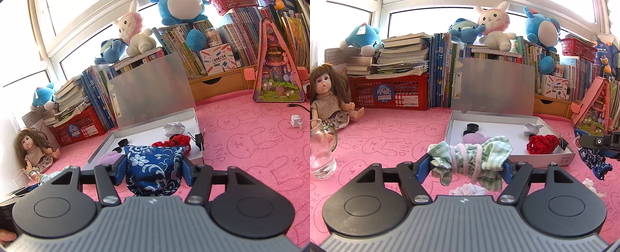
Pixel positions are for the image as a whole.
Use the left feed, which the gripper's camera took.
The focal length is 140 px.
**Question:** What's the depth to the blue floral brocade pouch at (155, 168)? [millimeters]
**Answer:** 113 millimeters

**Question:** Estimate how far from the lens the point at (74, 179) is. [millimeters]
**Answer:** 70 millimeters

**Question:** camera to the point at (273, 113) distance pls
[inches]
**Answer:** 11.0 inches

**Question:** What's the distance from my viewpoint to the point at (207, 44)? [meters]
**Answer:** 0.444 meters

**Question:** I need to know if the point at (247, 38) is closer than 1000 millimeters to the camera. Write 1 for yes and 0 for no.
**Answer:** 1

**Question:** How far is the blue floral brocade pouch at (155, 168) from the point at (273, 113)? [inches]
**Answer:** 14.1 inches

